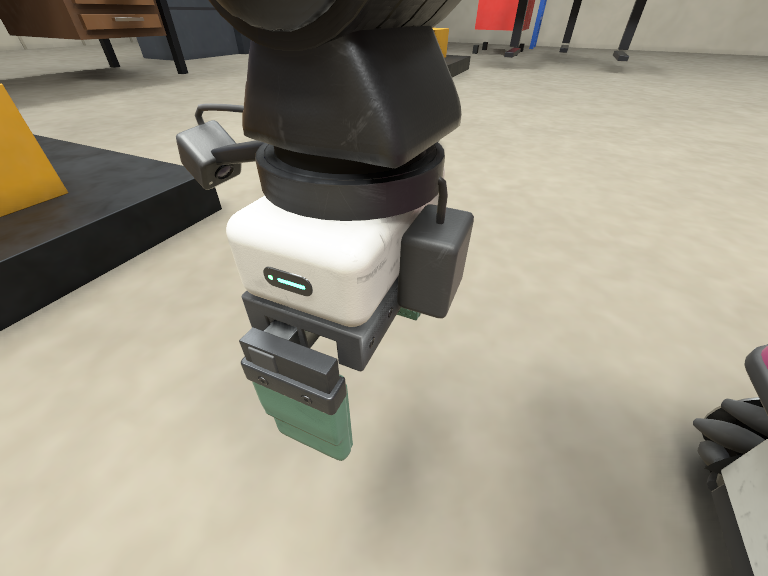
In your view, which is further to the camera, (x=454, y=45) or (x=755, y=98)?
(x=454, y=45)

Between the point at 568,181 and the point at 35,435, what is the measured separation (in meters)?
1.166

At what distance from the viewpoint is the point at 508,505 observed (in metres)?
0.323

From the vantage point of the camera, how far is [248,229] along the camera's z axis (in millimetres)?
108

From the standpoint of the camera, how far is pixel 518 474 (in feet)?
1.133

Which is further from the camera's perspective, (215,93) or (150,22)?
(150,22)

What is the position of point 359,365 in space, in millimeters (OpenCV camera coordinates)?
(-9, 29, 125)

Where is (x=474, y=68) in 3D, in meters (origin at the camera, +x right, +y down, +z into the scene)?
(0.760, -1.843, 2.839)

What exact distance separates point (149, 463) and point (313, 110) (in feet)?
1.347

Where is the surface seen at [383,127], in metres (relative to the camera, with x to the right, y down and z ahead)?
(0.000, -0.042, 0.088)

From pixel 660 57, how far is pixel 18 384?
5575 millimetres

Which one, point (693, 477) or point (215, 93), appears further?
point (215, 93)

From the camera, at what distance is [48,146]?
33.53 inches

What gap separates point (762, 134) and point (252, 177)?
1.953 m

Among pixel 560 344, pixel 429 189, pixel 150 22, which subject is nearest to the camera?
pixel 429 189

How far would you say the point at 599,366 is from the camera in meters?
0.452

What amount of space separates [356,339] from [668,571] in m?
0.376

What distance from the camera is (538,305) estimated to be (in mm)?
545

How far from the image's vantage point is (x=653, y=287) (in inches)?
23.03

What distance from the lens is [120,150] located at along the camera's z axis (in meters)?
1.108

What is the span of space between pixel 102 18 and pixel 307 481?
2.768 meters

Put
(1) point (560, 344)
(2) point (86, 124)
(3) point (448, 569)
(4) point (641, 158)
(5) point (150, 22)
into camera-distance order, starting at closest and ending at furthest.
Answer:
1. (3) point (448, 569)
2. (1) point (560, 344)
3. (4) point (641, 158)
4. (2) point (86, 124)
5. (5) point (150, 22)

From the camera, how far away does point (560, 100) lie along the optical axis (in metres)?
1.836
